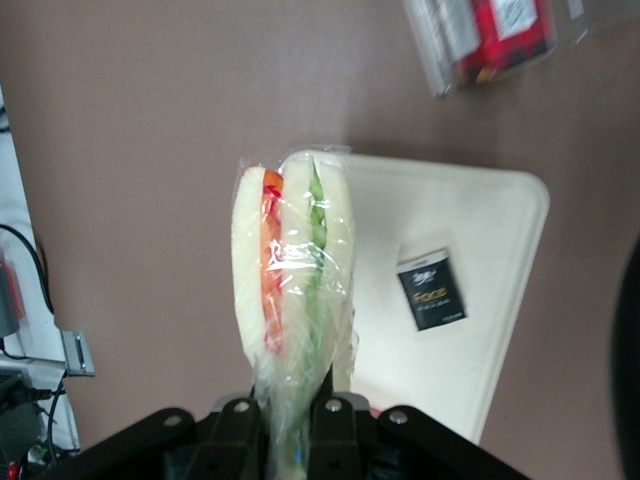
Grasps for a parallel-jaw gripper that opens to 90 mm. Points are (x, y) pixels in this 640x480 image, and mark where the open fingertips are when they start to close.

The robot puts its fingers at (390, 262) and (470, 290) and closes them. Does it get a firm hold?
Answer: Yes

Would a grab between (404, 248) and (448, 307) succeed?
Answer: No

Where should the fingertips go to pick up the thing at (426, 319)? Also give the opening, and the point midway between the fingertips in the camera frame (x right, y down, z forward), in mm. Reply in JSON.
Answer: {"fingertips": [[396, 298], [465, 277]], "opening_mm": 75, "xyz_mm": [113, 50, 409]}

